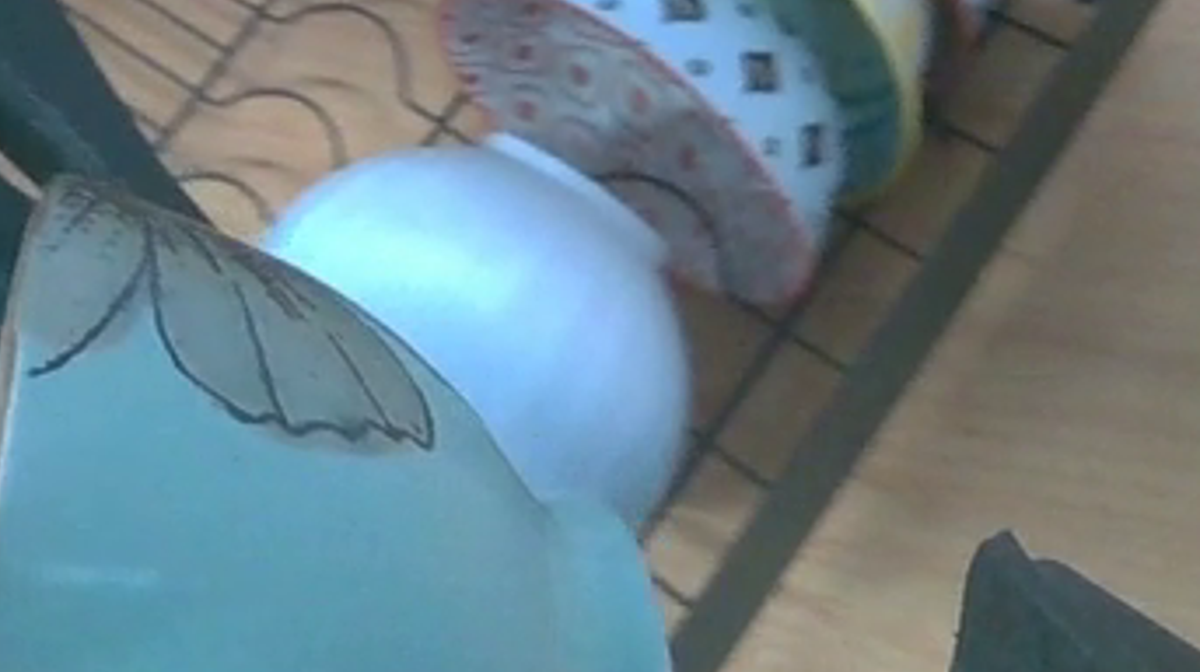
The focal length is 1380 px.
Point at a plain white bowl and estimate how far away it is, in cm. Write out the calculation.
Location: (488, 253)
Edge pixels: (370, 159), (684, 443)
Apparent size = √((684 - 370)² + (443 - 159)²) = 423 px
True size ≈ 9.7 cm
Depth = focal length · true size / apparent size = 1380 · 9.7 / 423 = 31.6 cm
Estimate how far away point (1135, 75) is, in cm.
37.5
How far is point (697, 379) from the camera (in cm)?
38.1
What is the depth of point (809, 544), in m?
0.356
